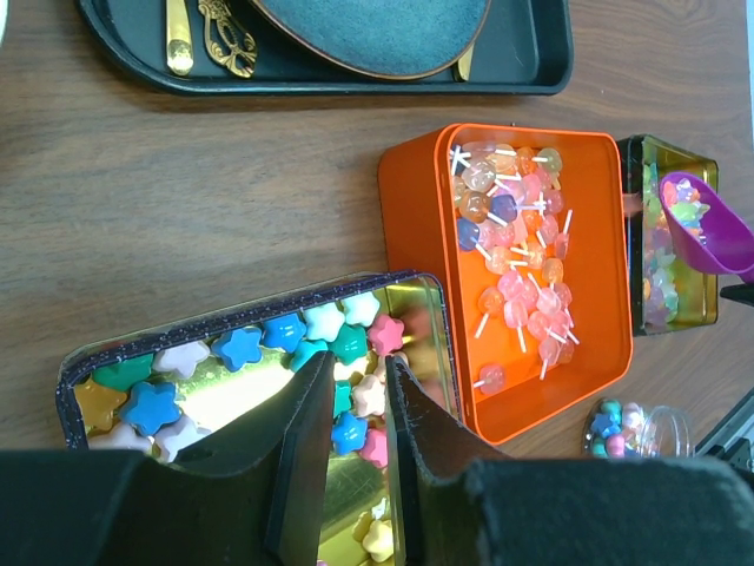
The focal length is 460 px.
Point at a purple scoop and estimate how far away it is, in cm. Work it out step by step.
Pixel: (726, 252)
Opposite edges: (681, 256), (730, 209)
Apparent size = √((730 − 681)² + (256 − 209)²) = 68 px
Actual size ≈ 6.1 cm
Depth = focal length × actual size / apparent size = 460 × 6.1 / 68 = 41.3 cm
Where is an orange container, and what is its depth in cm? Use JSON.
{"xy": [420, 215], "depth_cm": 25.6}
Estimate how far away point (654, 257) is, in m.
0.471
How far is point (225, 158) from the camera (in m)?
0.227
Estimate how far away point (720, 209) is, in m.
0.398
